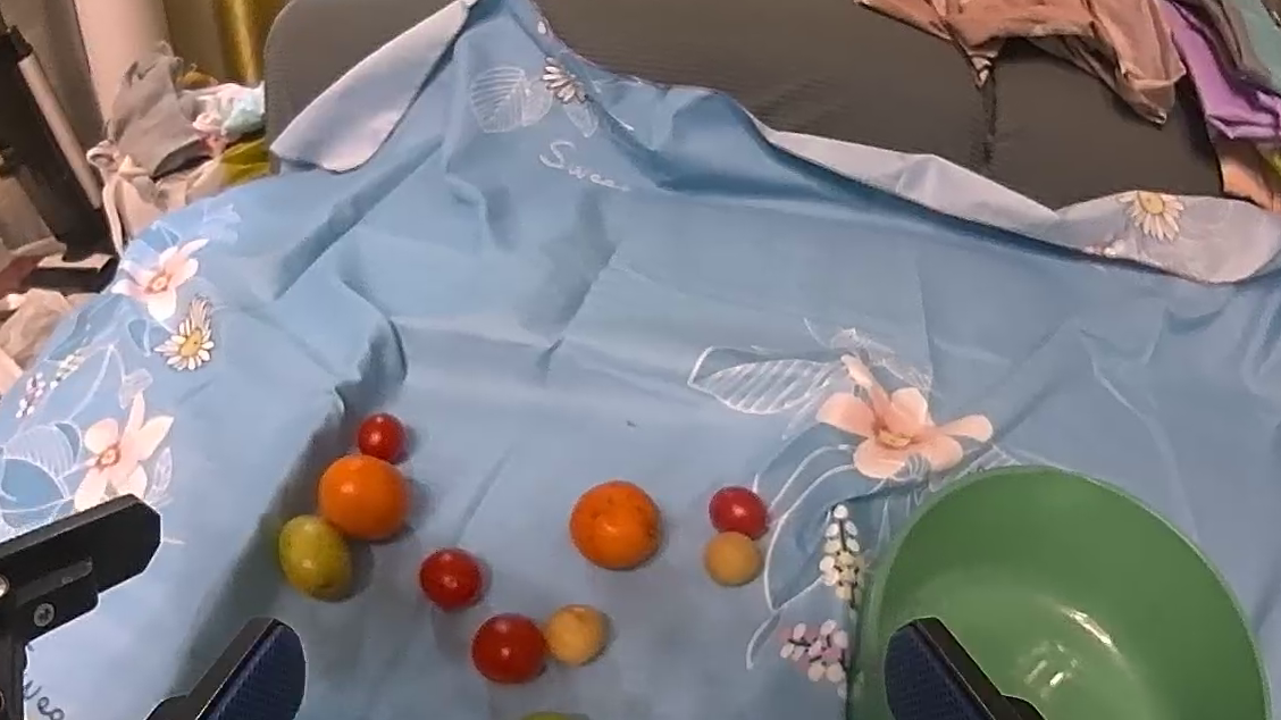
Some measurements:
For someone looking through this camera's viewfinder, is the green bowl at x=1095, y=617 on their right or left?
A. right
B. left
A
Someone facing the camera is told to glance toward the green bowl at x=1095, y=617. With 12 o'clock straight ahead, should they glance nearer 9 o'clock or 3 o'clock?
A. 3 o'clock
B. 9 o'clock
B
